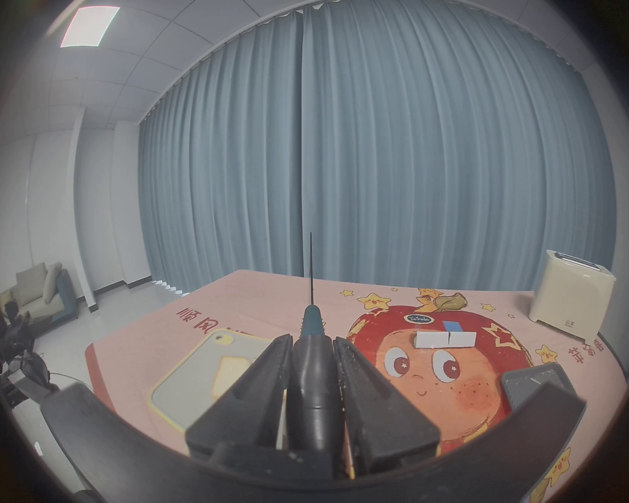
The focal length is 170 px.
(1) Say which is nearer to the lens: point [175, 203] or point [278, 191]. Tell me briefly.
Solution: Between point [175, 203] and point [278, 191], the lens is nearest to point [278, 191].
(2) Say the depth of point [457, 267]. Tell me briefly.
Solution: From the lens, point [457, 267] is about 79.7 cm away.
(3) For this image, is point [174, 281] less than 110 cm away from the camera?
Solution: no
(4) point [410, 237] or point [212, 200] nearer to camera
Tell me briefly.
Solution: Looking at point [410, 237] and point [212, 200], the camera sits closer to point [410, 237].
(5) So how far away from us is point [282, 233] in this picture? Tell me briefly.
Solution: The distance between the lens and point [282, 233] is 110.7 cm.
